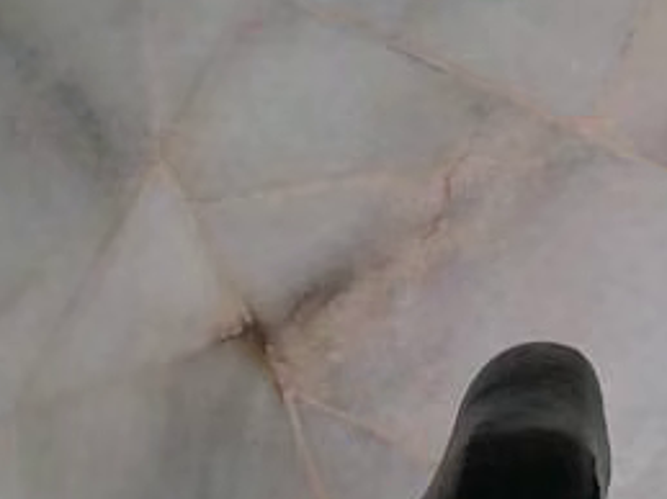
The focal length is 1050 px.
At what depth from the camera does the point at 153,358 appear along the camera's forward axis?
0.726m

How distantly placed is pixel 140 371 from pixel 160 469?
2.65 inches

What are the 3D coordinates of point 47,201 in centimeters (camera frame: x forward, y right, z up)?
(77.3, -19.5, 3.2)

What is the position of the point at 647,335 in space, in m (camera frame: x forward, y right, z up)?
(0.654, 0.203, -0.056)

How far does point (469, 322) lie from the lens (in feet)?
2.235

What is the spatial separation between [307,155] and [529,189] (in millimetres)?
154

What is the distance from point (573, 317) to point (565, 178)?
0.095 m

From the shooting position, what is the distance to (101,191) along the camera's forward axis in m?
0.765

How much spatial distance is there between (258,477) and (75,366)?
0.489ft

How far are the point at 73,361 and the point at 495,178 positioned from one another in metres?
0.310

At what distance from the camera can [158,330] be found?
0.730 meters

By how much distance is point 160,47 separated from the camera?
2.560 ft

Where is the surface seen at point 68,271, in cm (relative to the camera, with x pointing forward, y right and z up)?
(75.6, -17.8, -1.6)

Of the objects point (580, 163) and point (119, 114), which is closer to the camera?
point (580, 163)

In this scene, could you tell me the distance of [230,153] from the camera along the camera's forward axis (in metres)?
0.748

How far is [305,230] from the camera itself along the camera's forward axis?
2.370ft

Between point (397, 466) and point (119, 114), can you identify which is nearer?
point (397, 466)

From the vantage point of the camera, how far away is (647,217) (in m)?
0.671

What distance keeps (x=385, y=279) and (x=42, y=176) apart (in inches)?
10.13

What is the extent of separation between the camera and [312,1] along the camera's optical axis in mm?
761
